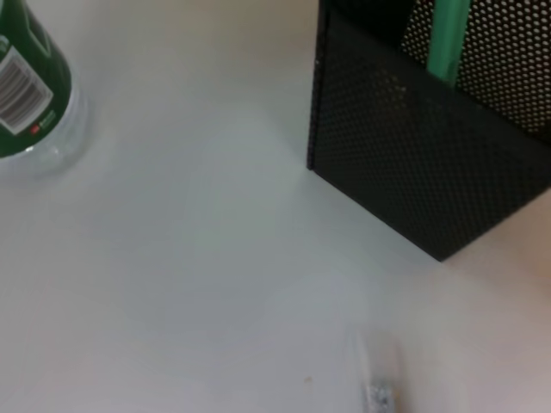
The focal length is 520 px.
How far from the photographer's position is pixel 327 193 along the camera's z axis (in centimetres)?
22.8

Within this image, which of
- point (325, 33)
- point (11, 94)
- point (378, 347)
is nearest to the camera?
point (325, 33)

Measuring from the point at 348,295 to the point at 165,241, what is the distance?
0.080 meters

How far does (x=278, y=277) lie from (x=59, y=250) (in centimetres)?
9.3

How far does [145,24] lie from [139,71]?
26mm

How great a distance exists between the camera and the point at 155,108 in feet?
0.793

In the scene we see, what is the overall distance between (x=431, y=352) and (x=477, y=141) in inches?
4.20

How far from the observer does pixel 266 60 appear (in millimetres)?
249

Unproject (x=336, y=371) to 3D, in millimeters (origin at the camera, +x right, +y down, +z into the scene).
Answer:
(21, 64, 204)

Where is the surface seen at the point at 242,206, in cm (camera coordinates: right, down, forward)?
(-1.7, -0.1, 22.6)

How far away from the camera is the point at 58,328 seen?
0.211 metres

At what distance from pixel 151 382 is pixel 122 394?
0.039ft

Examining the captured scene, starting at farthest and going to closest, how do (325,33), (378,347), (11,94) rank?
1. (378,347)
2. (11,94)
3. (325,33)

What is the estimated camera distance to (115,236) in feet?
0.731

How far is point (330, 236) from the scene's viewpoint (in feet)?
0.727

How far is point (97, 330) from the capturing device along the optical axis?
211 millimetres

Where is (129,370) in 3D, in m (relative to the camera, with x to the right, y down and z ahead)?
(-0.059, 0.064, 0.206)

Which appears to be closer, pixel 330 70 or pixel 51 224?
pixel 330 70

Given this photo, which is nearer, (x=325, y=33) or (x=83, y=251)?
(x=325, y=33)

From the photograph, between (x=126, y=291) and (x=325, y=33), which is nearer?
(x=325, y=33)

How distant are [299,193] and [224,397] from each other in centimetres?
8.9

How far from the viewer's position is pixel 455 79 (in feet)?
0.646

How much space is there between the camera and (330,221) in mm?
224
